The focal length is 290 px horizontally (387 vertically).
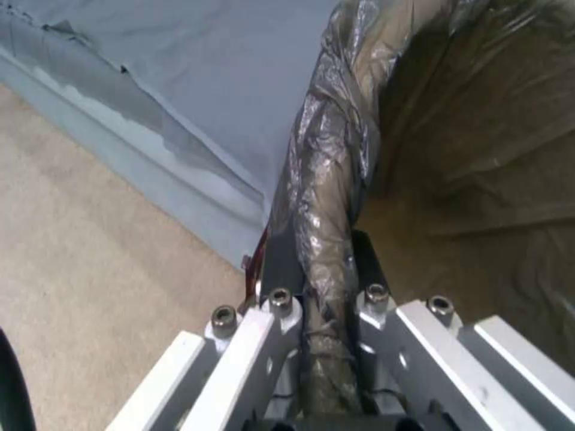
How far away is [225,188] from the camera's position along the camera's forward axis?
439 mm

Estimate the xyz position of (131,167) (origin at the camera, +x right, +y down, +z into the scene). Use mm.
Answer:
(-373, -92, 694)

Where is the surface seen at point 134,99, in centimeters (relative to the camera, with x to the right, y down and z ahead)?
(-25.0, -14.6, 47.3)

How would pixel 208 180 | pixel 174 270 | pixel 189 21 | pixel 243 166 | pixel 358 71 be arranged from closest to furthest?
pixel 358 71 → pixel 243 166 → pixel 208 180 → pixel 189 21 → pixel 174 270

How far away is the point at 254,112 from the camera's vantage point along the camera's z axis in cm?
39.2

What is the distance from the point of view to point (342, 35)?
5.49 inches

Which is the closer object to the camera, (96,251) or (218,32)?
(218,32)

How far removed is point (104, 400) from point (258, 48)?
0.538 m

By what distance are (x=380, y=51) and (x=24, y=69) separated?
0.968 meters

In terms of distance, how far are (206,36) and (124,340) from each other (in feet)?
1.524

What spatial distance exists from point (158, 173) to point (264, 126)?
0.335m

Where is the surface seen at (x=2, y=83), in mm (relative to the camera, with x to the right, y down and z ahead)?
(-1087, -386, 1096)

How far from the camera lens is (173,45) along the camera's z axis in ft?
1.631

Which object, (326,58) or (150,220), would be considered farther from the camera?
(150,220)

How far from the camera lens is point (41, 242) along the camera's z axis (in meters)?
0.680

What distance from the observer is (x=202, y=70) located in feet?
1.464

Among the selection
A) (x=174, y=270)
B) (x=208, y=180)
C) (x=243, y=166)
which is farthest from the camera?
(x=174, y=270)

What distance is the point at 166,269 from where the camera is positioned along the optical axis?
0.658 m

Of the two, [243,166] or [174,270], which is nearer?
[243,166]

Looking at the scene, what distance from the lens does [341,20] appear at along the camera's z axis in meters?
0.142

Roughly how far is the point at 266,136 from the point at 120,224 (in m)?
0.524

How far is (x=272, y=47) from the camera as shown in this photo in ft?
1.559

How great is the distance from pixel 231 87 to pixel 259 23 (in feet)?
0.562
